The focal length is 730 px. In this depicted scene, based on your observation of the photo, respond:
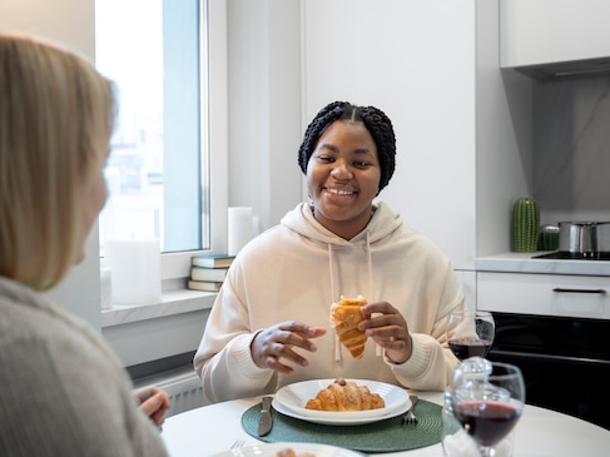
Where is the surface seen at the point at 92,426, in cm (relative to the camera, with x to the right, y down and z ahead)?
(-19, 17, 63)

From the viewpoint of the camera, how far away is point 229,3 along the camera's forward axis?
3.21 metres

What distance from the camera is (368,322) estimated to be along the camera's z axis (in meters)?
1.61

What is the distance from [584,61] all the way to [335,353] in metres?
1.81

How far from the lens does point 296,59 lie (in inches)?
129

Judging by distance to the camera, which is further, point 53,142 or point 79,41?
point 79,41

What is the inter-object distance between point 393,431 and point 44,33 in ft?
4.10

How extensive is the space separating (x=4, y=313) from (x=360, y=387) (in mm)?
963

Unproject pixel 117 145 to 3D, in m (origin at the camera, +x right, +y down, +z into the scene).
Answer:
(-0.69, -0.30, 2.68)

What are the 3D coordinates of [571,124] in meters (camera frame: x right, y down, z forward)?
(1.23, -0.48, 3.38)

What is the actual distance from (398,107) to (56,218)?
2.44 metres

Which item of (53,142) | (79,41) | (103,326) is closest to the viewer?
(53,142)

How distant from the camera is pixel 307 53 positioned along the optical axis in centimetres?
328

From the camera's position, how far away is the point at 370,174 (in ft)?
6.55

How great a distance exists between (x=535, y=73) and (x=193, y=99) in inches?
59.7

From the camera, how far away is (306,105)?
3.30m

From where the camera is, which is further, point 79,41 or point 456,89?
point 456,89

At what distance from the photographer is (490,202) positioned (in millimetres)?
2989

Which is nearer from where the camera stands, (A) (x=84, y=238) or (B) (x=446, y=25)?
(A) (x=84, y=238)

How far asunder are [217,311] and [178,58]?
1413 mm

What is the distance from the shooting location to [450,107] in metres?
2.92

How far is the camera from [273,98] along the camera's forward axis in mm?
3147

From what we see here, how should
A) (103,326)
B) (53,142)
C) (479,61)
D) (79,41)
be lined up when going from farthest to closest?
(479,61) > (103,326) > (79,41) > (53,142)
